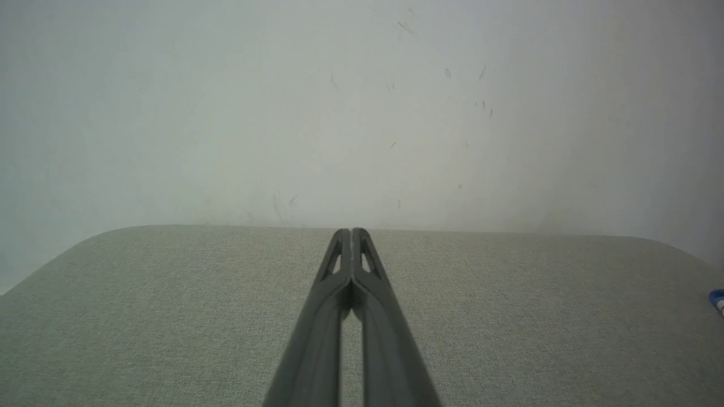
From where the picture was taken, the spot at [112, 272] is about 34.8 centimetres away.
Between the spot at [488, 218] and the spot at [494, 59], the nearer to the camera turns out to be the spot at [494, 59].
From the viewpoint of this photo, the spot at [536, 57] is 49.4 centimetres away.
